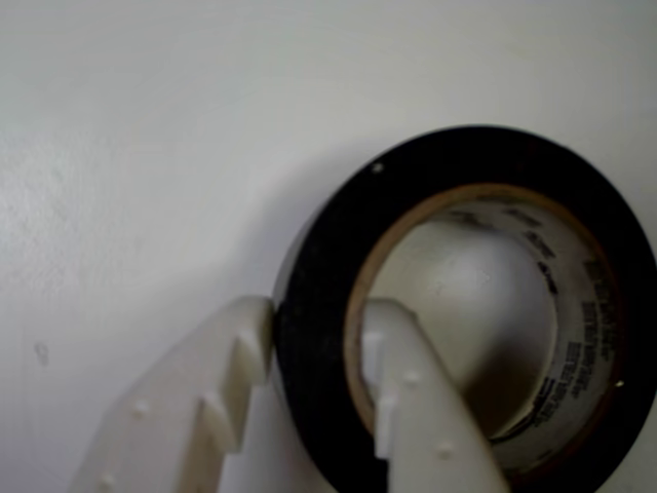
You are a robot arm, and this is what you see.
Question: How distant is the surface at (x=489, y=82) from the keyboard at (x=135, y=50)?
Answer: I can't tell, because I don't see any keyboard.

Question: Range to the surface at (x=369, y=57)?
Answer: About 15 cm.

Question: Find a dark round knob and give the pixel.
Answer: There isn't a dark round knob in this view.

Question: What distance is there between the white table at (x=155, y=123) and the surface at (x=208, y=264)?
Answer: About 8 cm.

